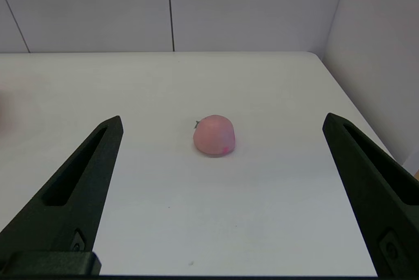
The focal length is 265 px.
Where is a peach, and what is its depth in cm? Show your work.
Location: (214, 134)
Edge pixels: (209, 115), (217, 157)
Span in pixels = sqrt((217 - 209)^2 + (157 - 115)^2) = 43 px
Actual span ≈ 6.3 cm
Distance from the camera = focal length * actual span / span in pixels = 265 * 6.3 / 43 = 38.8 cm
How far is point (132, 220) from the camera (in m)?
0.321
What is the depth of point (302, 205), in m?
0.333
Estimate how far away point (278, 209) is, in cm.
32.9
